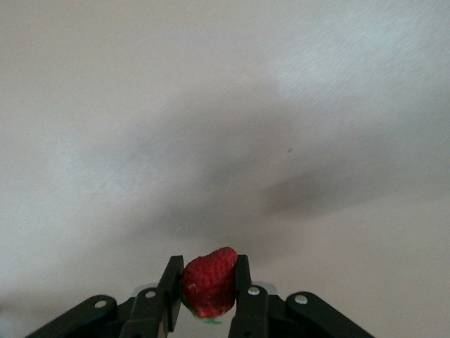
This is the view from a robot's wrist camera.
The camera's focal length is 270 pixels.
### Not the length, the width: how wide is the strawberry?
2.6 cm

### What's the z-distance of the strawberry from the camera?
12.8 cm

